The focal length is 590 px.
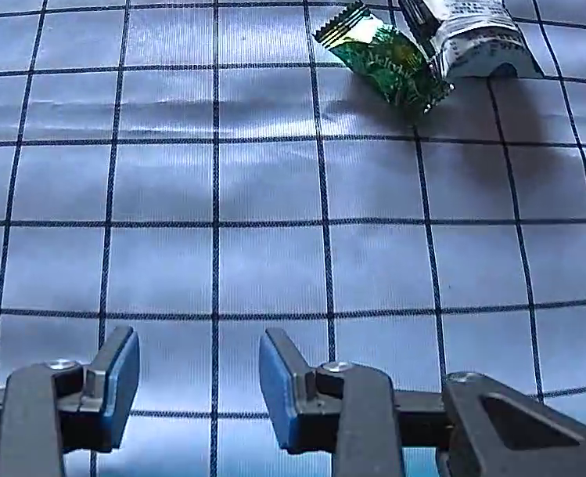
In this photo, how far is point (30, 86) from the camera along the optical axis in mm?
231

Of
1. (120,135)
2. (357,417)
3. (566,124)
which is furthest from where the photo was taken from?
(566,124)

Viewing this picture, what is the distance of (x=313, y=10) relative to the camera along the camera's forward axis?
0.255m

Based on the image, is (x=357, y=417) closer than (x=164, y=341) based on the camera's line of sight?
Yes

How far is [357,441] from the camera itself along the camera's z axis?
79mm

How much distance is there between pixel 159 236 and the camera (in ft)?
0.709

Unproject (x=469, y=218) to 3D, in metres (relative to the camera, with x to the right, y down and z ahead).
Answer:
(0.072, -0.007, 0.230)

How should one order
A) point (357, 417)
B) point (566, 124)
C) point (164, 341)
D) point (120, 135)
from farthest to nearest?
point (566, 124)
point (120, 135)
point (164, 341)
point (357, 417)

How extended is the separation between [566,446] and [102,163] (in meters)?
0.197

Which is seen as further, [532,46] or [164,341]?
[532,46]

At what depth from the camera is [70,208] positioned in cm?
21.6

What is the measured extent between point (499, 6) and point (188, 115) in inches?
5.85

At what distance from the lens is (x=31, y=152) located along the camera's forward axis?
221 mm

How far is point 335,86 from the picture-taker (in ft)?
0.797

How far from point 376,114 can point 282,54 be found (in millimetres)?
49

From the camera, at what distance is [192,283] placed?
0.695ft

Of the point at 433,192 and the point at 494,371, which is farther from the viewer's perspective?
the point at 433,192

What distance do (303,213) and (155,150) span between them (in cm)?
6.4

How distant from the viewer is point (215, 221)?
22.0 cm

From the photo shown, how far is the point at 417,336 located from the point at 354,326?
0.024 metres

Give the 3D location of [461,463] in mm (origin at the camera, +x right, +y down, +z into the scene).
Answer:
(26, 33, 81)

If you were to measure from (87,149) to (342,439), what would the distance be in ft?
0.596

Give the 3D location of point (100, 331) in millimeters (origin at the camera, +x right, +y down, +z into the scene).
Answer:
(-69, 35, 203)
